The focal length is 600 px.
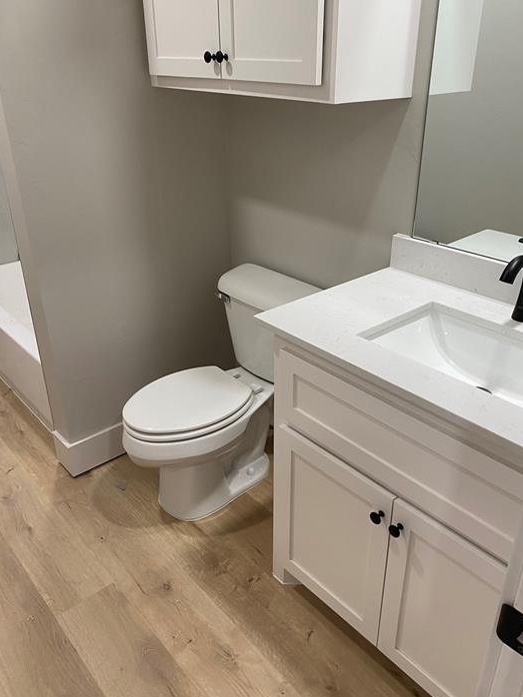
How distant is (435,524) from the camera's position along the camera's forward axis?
1.22 metres

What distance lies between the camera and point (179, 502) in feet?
6.69

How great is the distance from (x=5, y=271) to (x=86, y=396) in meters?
1.33

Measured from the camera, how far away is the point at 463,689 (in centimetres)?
130

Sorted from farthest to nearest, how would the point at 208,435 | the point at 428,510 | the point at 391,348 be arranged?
the point at 208,435 → the point at 391,348 → the point at 428,510

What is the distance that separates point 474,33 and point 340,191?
589 millimetres

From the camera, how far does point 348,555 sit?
58.2 inches

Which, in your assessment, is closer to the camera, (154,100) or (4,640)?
(4,640)

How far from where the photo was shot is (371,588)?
4.71 ft

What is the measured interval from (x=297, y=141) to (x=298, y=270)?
443 mm

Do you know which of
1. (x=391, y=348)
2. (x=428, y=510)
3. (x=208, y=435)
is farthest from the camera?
(x=208, y=435)

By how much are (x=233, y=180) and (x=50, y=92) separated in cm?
75

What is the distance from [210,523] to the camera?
6.74 feet

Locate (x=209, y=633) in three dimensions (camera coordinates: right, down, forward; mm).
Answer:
(-144, 794, 1686)

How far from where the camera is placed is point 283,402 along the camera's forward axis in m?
1.50

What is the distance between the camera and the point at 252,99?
6.77 feet

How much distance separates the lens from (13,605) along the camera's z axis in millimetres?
1773

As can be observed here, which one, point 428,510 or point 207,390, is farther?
point 207,390

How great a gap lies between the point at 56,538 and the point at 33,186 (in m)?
1.14

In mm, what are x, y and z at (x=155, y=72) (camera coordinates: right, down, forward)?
(-330, -861, 1851)

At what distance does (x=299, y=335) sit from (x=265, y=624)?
889mm

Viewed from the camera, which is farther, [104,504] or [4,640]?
[104,504]

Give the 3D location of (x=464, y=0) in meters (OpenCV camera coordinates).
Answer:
(0.49, -0.84, 1.43)
